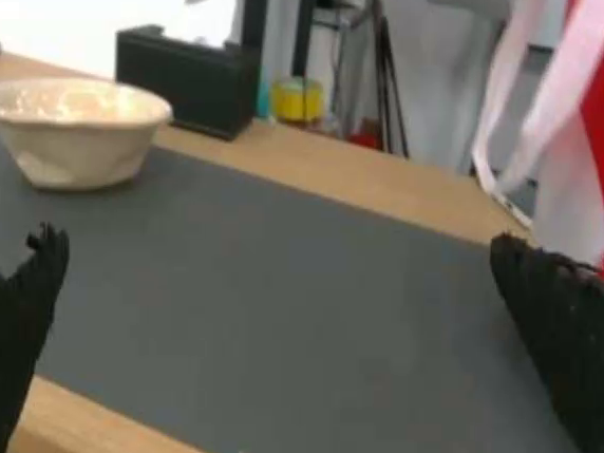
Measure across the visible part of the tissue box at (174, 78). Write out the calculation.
Actual size ~ 21.6 cm
Edge pixels: (116, 65), (256, 98)
Apparent size = sqrt((256 - 116)**2 + (98 - 65)**2) = 144 px
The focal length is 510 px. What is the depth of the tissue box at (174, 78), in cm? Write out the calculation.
Depth = focal length * actual size / apparent size = 510 * 21.6 / 144 = 76.5 cm
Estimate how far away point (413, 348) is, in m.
0.418
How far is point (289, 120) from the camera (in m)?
1.082
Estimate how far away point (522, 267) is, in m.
0.108
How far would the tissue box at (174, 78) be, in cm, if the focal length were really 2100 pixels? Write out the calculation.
Depth = focal length * actual size / apparent size = 2100 * 21.6 / 144 = 315.0 cm
